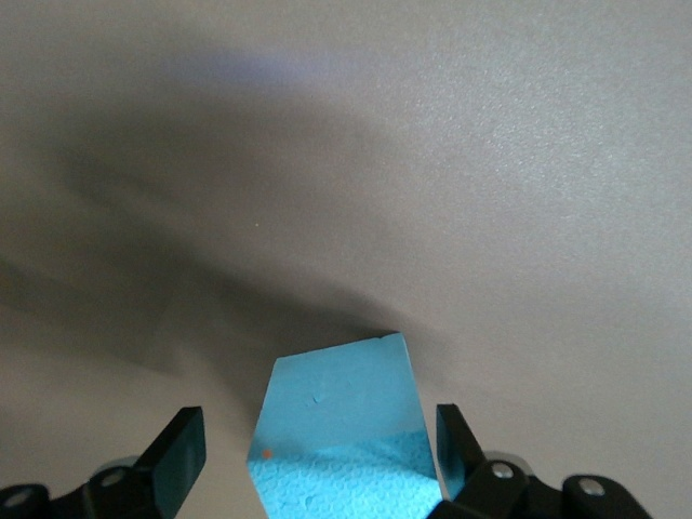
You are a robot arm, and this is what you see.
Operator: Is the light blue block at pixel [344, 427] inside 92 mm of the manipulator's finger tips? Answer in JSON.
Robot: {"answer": true}
